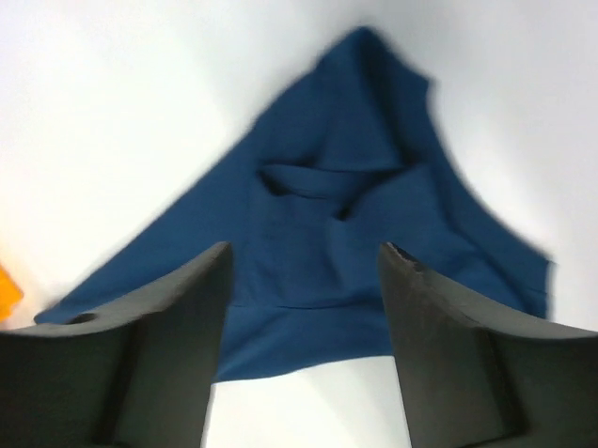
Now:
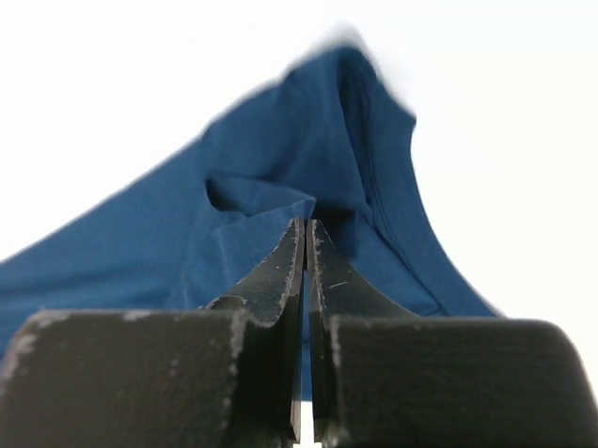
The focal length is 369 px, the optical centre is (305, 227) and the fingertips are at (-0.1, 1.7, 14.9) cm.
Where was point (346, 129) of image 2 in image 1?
[374, 101]
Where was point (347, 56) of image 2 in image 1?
[365, 37]
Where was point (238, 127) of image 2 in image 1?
[281, 116]
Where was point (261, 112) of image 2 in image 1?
[299, 99]
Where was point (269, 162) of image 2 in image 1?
[312, 142]
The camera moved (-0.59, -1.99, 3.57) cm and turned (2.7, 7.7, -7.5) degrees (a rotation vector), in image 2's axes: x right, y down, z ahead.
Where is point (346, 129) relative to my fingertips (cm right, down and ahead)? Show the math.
In image 1: (374, 101)
Lens distortion: small
Corrected for the turn = (374, 101) rotated by (-2.7, -7.7, 7.5) degrees = (337, 129)
Shift in x = 337 - 346 = -9 px, too small to triangulate
Estimated depth ≈ 21.3 cm
Right of the camera = (x - centre x) * depth / focal length = (346 - 305) * 21.3 / 369 = 2.4 cm
Down from the camera = (y - centre y) * depth / focal length = (129 - 227) * 21.3 / 369 = -5.7 cm
From the fingertips = (right, down, depth) - fingertips = (2.4, -5.7, 21.3) - (-0.1, 1.7, 14.9) = (2.5, -7.4, 6.4) cm
Between the fingers? no
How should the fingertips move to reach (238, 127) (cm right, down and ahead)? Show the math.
In image 1: (281, 116)
Lens distortion: small
Corrected for the turn = (281, 116) rotated by (-2.7, -7.7, 7.5) degrees = (245, 128)
Shift in x = 245 - 238 = 7 px, too small to triangulate
Estimated depth ≈ 23.2 cm
Right of the camera = (x - centre x) * depth / focal length = (238 - 305) * 23.2 / 369 = -4.2 cm
Down from the camera = (y - centre y) * depth / focal length = (127 - 227) * 23.2 / 369 = -6.3 cm
From the fingertips = (right, down, depth) - fingertips = (-4.2, -6.3, 23.2) - (-0.1, 1.7, 14.9) = (-4.1, -8.0, 8.3) cm
Between the fingers? no
